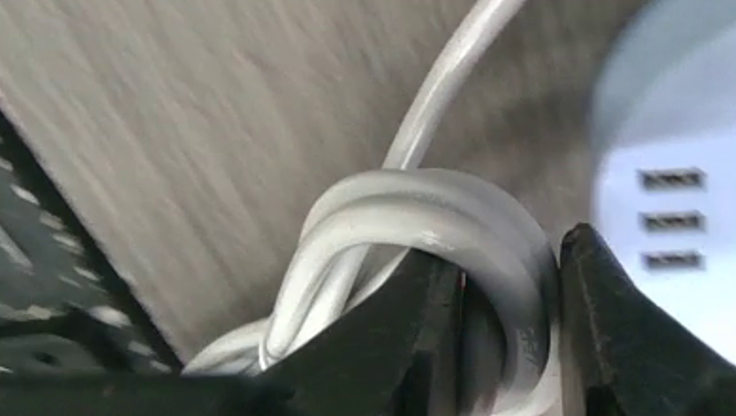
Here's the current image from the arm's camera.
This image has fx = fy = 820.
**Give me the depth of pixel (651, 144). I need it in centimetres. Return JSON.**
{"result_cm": 15.4}

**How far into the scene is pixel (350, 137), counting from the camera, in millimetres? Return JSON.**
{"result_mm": 206}

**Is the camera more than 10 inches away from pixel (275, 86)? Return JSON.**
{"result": false}

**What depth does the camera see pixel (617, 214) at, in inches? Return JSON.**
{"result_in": 6.6}

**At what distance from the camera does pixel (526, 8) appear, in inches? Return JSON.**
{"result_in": 6.7}

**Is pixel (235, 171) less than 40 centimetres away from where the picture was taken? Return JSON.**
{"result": true}

